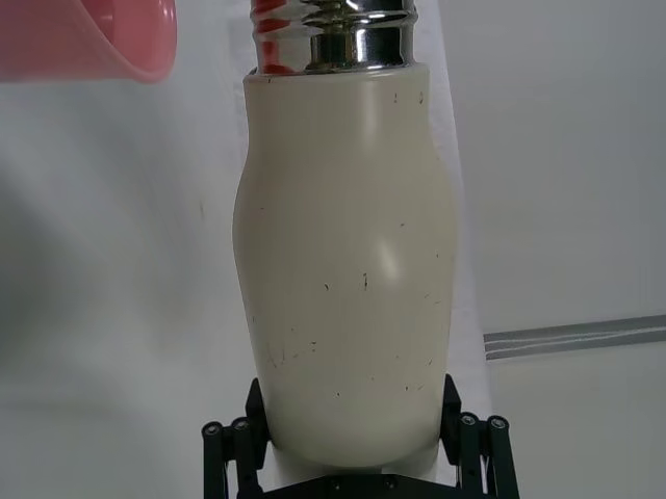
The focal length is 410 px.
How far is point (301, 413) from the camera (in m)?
0.139
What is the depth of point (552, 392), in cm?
74.2
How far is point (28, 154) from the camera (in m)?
0.174
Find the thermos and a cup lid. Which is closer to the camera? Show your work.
Thermos: at (346, 270), depth ≈ 10.9 cm
Cup lid: at (88, 43), depth ≈ 8.4 cm
Depths: 8.4 < 10.9
Answer: cup lid
